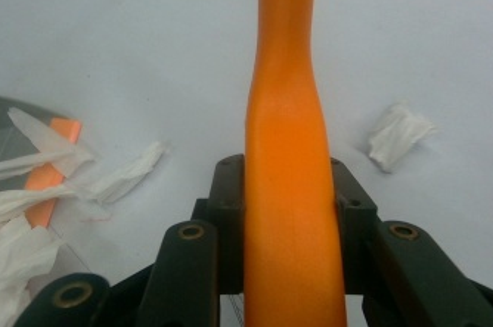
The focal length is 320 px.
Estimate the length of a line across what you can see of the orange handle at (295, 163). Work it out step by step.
Physical size ≈ 2.2 cm
Opposite edges: (246, 165), (329, 162)
Size in pixels = √((329 − 246)² + (165 − 162)²) = 83 px
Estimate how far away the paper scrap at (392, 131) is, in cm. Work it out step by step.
Physical size ≈ 2.2 cm
Opposite edges: (380, 119), (409, 149)
Size in pixels = √((409 − 380)² + (149 − 119)²) = 42 px
Distance = focal length × physical size ÷ size in pixels = 320 × 2.2 ÷ 42 = 16.8 cm
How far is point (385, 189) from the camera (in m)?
0.161
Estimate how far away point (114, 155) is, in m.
0.185
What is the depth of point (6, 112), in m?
0.203
